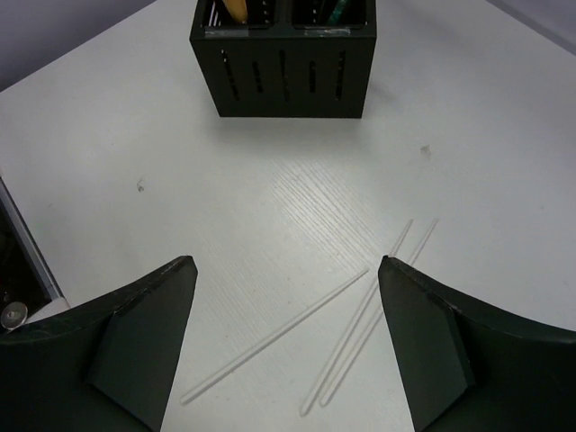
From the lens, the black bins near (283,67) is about 15.2 inches away.
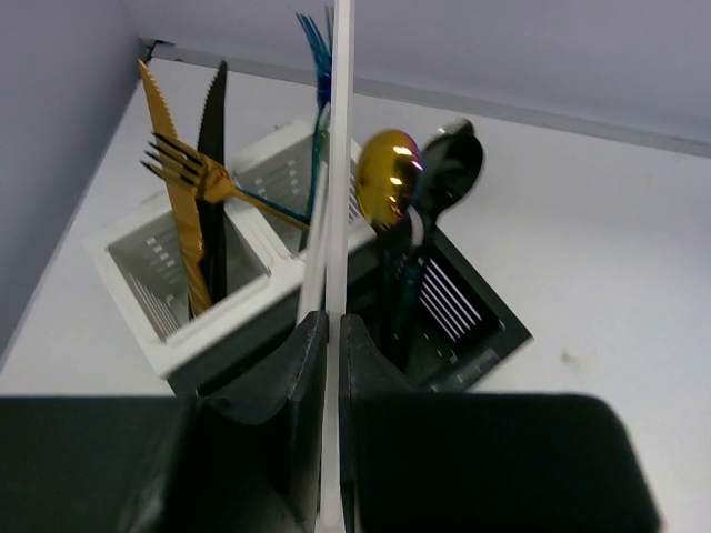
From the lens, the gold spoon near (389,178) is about 9.5 inches away.
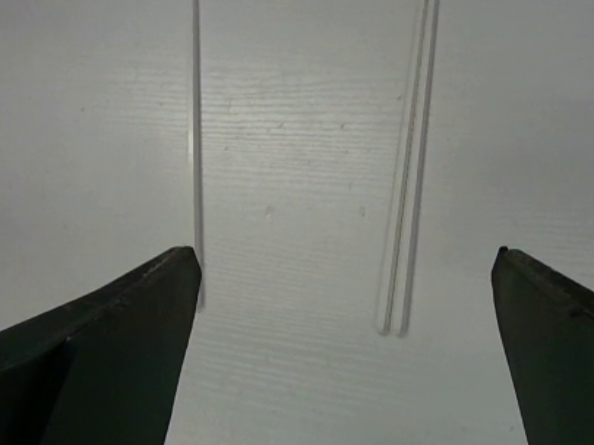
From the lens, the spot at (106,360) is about 3.9 inches away.
